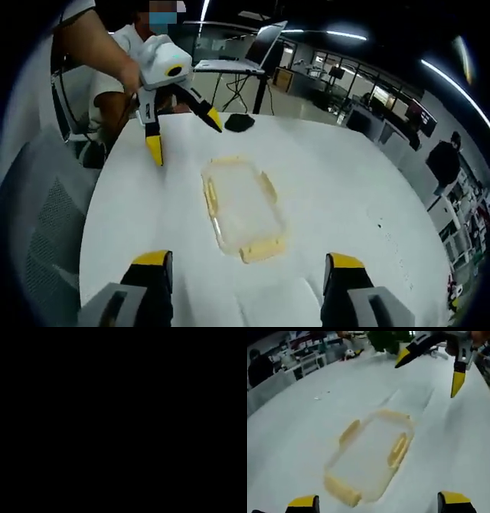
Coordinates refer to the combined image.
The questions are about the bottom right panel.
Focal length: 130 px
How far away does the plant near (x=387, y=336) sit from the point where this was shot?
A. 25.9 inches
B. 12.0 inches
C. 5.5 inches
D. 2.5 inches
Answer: A
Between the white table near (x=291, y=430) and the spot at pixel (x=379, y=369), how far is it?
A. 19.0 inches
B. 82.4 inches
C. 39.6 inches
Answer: A
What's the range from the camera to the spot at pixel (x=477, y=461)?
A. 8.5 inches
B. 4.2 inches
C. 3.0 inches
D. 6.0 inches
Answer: D
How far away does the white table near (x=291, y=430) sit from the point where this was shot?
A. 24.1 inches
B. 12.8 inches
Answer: B
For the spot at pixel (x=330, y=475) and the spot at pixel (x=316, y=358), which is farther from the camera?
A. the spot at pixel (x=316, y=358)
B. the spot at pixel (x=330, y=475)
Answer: A
